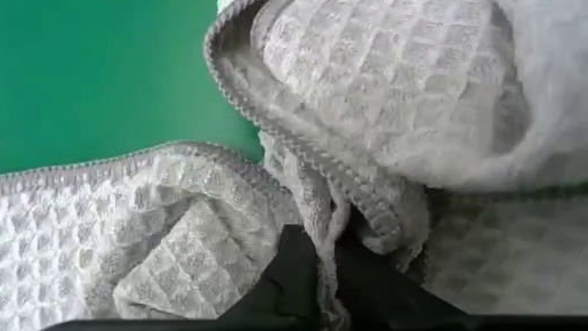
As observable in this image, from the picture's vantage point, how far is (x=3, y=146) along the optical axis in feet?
0.445

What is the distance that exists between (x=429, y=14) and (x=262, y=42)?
0.047m

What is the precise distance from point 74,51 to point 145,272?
90mm

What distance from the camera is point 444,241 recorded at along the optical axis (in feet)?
0.358

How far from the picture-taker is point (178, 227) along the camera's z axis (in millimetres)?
115

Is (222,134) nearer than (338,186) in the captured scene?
No

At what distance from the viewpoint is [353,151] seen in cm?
10.0

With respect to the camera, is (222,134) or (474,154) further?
(222,134)

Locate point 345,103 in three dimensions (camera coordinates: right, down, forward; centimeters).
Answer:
(1.4, -1.7, 10.0)

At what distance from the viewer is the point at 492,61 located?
9.6 cm

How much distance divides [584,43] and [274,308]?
0.094 meters

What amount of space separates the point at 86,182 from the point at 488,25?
0.439 ft

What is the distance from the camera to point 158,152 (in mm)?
123

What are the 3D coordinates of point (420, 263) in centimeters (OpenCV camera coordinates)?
(3.7, 2.9, 10.8)

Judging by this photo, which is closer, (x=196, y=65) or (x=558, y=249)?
(x=558, y=249)

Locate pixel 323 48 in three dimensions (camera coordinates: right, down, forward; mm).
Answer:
(8, -32, 103)

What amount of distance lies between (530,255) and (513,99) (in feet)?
0.149

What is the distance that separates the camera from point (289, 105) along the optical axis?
105mm

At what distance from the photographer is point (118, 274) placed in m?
0.116

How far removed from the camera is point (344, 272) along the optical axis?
0.254 ft
